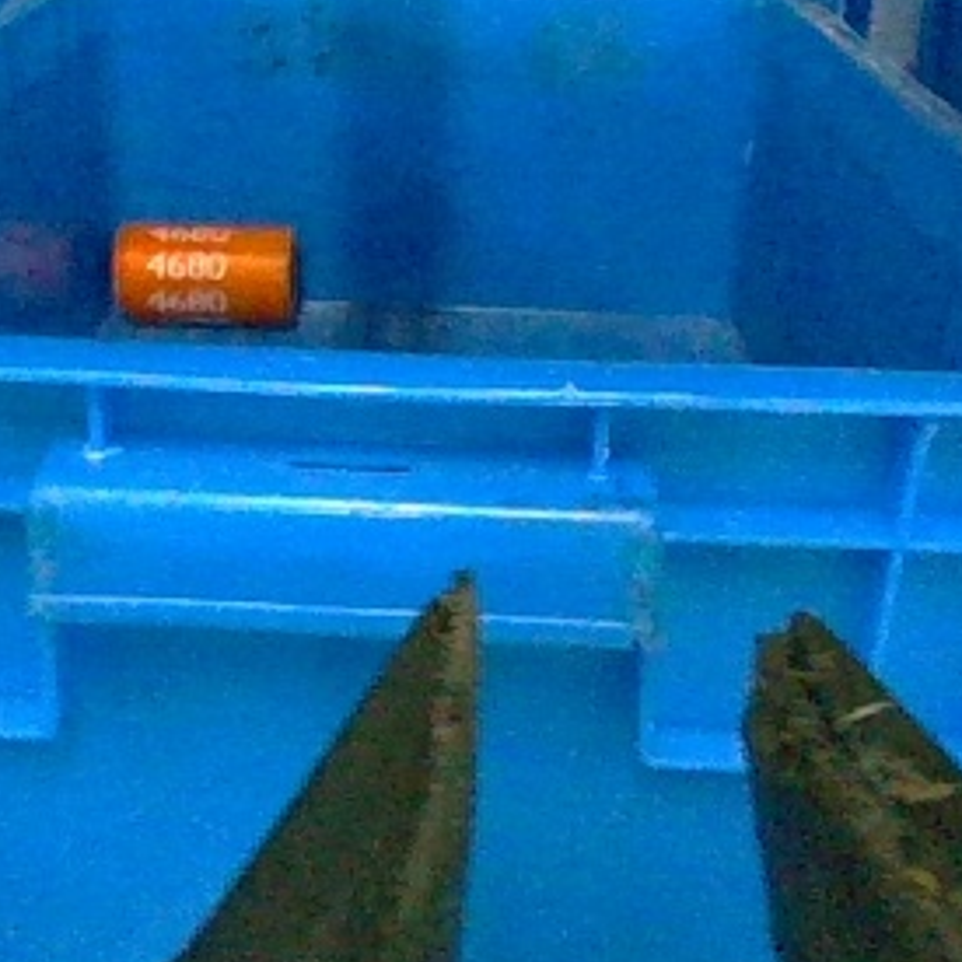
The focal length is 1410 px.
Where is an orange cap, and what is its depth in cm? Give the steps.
Pixel: (183, 278)
Opposite edges: (113, 272), (295, 278)
Apparent span = √((295 − 113)² + (278 − 272)²) = 182 px
Physical span ≈ 7.6 cm
Depth = focal length × physical span / apparent span = 1410 × 7.6 / 182 = 58.9 cm
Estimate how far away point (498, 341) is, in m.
0.637
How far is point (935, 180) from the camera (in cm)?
38.9
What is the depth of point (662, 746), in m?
0.253
